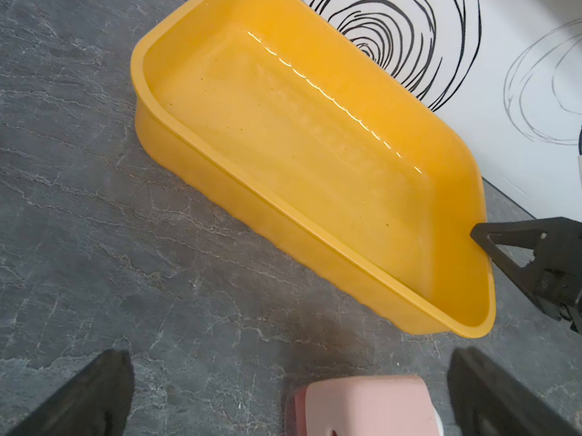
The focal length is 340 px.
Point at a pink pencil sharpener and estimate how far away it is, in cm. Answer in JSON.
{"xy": [361, 423], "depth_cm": 18.0}
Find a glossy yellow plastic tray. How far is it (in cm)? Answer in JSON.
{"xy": [276, 119], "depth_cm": 37.0}
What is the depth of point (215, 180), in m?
0.248
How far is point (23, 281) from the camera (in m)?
0.199
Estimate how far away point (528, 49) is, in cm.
48.0
